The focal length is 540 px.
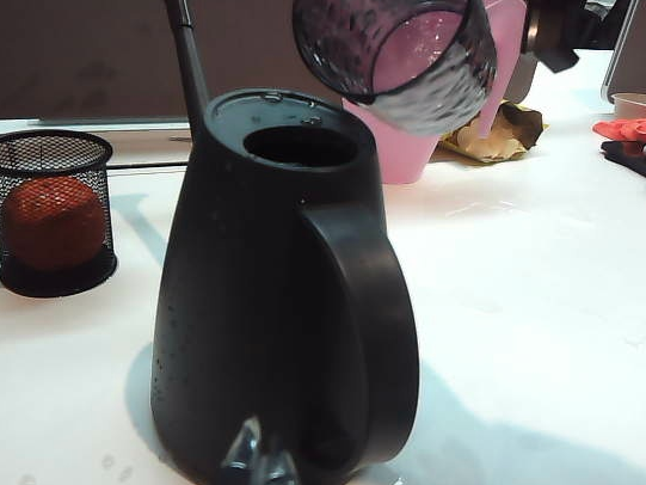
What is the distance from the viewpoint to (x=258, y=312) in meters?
0.23

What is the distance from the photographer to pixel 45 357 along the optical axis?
341 mm

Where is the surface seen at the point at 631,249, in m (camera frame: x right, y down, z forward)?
(0.314, 0.007, 0.562)

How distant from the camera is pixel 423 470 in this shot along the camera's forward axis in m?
0.30

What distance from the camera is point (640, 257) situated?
0.55 meters

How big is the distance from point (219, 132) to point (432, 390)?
21.9 centimetres

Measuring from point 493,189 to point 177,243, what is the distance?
51.1 centimetres

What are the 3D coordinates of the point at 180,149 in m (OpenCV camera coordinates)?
(-0.179, -0.116, 0.678)

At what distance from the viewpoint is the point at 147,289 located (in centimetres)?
41.4

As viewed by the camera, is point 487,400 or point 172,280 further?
point 487,400

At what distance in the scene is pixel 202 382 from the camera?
0.25 metres

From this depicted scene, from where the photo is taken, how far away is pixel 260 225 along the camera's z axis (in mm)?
217

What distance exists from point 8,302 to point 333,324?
0.28 m

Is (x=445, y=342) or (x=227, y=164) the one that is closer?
(x=227, y=164)

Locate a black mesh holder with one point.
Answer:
(45,208)

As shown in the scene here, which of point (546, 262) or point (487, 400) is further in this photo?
point (546, 262)

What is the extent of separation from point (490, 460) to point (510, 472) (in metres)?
0.01

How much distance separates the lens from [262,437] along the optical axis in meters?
0.25
